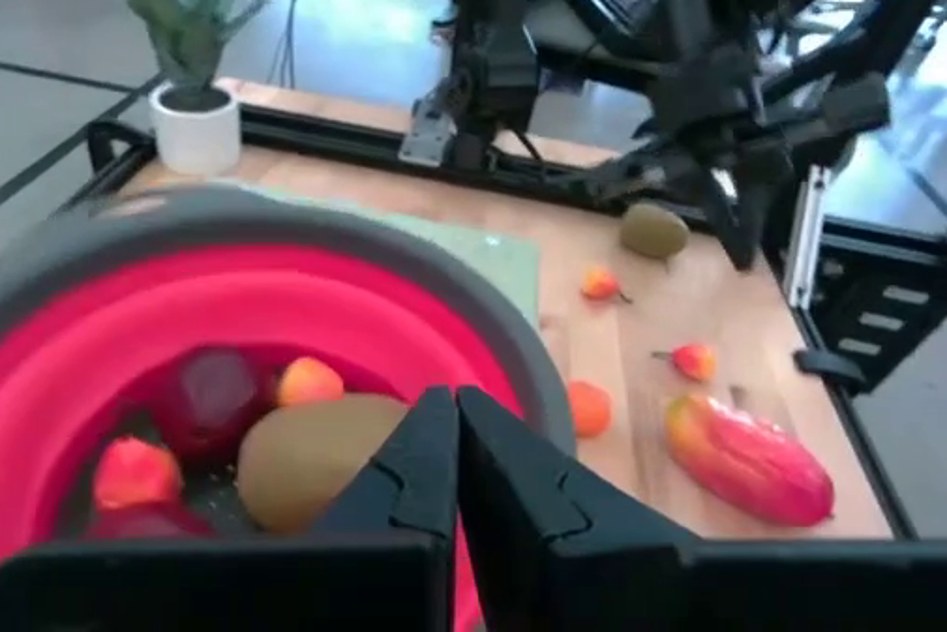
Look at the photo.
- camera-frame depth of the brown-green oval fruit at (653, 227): 65.3 centimeters
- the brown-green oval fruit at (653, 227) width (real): 6.8 centimeters
